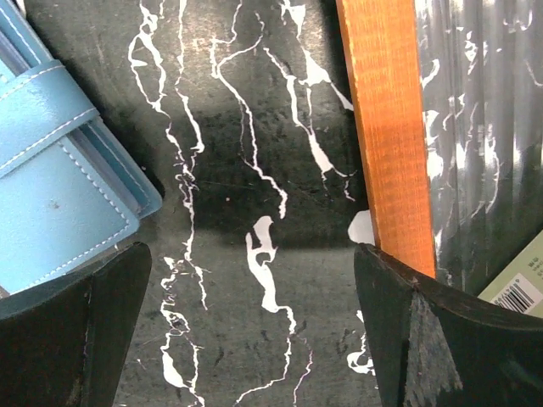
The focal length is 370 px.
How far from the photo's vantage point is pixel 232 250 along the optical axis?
6.46 inches

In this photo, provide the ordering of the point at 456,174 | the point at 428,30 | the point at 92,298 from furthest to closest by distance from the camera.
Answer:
the point at 456,174 → the point at 428,30 → the point at 92,298

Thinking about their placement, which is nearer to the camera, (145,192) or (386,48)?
(386,48)

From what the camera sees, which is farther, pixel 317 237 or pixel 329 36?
pixel 317 237

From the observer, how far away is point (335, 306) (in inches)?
7.03

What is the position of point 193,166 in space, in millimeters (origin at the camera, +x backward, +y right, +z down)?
(-147, -31, -15)

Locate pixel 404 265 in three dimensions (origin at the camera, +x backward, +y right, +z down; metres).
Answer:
(-0.113, 0.041, 0.019)

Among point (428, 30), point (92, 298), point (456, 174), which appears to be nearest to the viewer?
point (92, 298)

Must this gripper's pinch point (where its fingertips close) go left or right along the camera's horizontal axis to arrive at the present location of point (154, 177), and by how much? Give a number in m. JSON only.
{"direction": "left", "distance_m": 0.038}

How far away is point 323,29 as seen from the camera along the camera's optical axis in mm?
128

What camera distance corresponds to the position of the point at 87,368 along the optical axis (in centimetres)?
9.6

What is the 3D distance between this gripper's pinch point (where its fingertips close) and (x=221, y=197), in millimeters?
25

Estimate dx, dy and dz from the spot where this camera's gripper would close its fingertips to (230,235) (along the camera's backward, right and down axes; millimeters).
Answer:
(-12, -9, -5)

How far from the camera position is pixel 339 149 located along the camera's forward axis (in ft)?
0.478

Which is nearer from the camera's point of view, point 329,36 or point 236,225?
point 329,36

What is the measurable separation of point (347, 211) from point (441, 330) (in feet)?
0.276

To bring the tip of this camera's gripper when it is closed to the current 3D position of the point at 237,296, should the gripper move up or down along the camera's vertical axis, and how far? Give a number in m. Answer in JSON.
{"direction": "down", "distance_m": 0.025}

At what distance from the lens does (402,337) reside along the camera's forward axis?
97mm

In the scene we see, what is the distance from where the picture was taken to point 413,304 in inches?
3.56

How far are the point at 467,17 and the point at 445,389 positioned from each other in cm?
11.9

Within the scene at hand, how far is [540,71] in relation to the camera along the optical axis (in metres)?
0.135

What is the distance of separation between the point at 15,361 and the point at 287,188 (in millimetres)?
106

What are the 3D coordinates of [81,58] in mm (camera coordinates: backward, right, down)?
(-129, -68, -52)

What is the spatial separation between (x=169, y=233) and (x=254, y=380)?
0.099 meters

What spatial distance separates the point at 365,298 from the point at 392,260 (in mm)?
22

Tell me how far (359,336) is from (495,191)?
94 millimetres

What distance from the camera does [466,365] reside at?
0.067m
